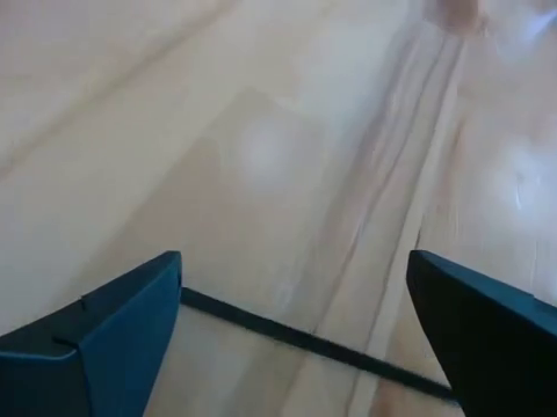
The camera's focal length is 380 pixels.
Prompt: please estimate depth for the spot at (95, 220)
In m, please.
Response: The spot at (95, 220) sits about 0.119 m away.

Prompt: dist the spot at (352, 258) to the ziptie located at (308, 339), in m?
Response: Estimated: 0.035 m.

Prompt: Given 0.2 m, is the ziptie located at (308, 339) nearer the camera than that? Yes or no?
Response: Yes

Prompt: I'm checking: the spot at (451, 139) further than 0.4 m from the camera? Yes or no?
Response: No

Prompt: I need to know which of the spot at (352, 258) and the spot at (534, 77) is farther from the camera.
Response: I think the spot at (534, 77).

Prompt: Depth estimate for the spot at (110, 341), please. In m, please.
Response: It's about 0.065 m away.

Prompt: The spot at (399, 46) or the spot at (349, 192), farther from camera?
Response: The spot at (399, 46) is the more distant one.

